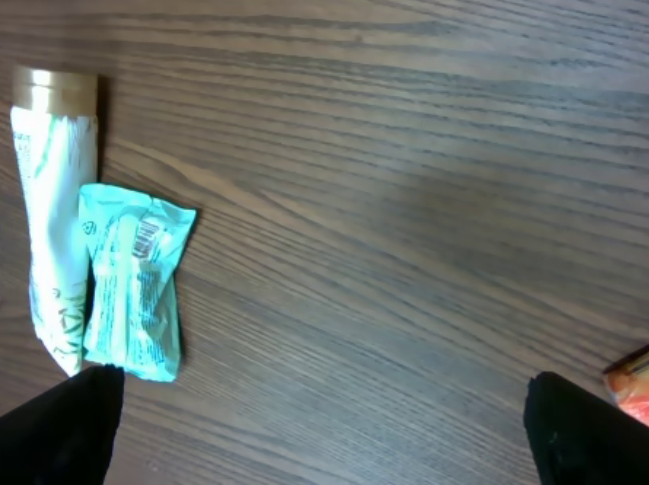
Q: To keep away from the gold cap at pixel 56,93, should the gripper head left or head right?
A: right
Q: If you start at the gold cap at pixel 56,93 and move toward the teal packet at pixel 134,281 in the picture, do you go down or up?
A: down
Q: Should the gripper move to the right or to the left in order to pull away from the teal packet at pixel 134,281?
A: right
